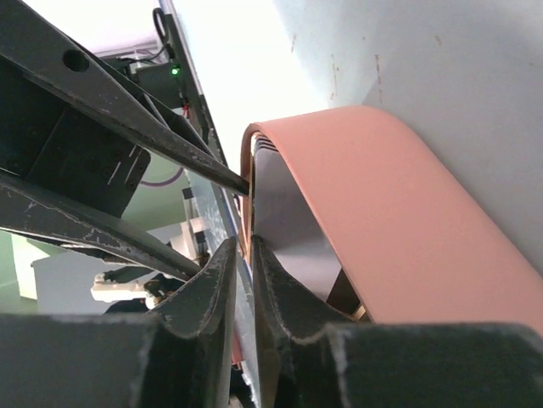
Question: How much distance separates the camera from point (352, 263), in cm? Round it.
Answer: approx. 8cm

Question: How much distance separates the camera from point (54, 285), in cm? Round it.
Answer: approx. 185cm

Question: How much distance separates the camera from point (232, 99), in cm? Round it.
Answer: approx. 30cm

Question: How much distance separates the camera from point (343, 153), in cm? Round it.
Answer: approx. 10cm

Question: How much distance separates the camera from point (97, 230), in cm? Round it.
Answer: approx. 13cm

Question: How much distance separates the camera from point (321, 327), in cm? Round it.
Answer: approx. 7cm

